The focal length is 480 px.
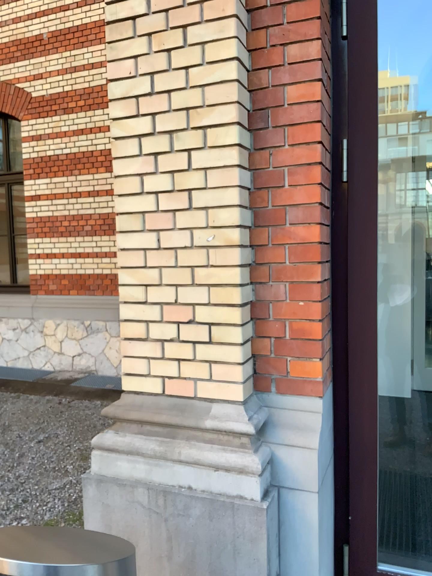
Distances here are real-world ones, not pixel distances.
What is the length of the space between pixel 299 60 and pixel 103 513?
1.81 m

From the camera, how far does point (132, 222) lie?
1.82m

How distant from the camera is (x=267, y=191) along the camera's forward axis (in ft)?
5.78

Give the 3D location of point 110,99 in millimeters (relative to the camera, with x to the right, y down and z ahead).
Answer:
(-397, -692, 1825)

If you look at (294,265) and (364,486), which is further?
(364,486)

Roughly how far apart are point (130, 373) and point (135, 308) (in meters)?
0.26

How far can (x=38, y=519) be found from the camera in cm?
284

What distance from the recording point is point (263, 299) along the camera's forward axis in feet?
5.91

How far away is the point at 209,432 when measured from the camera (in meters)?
1.72

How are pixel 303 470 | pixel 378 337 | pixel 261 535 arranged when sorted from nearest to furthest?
pixel 261 535, pixel 303 470, pixel 378 337

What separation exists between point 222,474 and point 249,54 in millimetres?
1497

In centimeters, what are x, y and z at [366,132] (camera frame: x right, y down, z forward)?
(58, -57, 185)

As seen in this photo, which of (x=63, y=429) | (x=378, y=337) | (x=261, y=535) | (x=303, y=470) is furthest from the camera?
(x=63, y=429)

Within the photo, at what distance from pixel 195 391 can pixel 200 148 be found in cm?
88

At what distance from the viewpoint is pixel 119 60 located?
1.79 m

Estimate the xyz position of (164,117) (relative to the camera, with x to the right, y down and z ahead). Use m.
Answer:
(-0.18, -0.60, 1.74)

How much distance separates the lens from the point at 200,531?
169cm

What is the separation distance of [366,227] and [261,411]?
2.69 ft

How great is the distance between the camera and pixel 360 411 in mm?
1916

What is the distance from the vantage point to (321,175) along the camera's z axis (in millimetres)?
1737

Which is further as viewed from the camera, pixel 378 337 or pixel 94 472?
pixel 378 337

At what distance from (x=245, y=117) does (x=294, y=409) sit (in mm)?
1085
